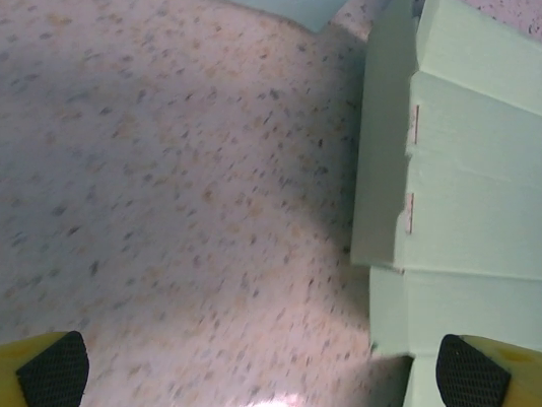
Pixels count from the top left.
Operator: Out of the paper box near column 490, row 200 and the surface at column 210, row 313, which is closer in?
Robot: surface at column 210, row 313
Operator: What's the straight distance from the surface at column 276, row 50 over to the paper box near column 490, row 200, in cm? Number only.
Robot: 14.9
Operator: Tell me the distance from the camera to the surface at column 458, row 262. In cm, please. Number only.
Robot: 21.0
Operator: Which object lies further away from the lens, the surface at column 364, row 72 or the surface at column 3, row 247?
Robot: surface at column 364, row 72
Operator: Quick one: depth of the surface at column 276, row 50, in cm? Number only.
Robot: 16.7
